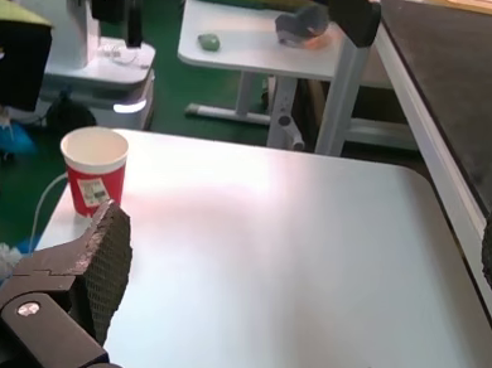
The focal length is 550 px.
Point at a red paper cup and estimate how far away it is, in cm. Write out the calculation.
Pixel: (93, 168)
Opposite edges: (67, 176), (125, 163)
Size in the image = √((125 − 67)² + (176 − 163)²) = 59 px
Real size ≈ 7.7 cm
Distance = focal length × real size ÷ size in the image = 550 × 7.7 ÷ 59 = 71.8 cm
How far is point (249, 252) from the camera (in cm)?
75.8
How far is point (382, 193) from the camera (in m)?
0.91
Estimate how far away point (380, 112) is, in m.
1.30
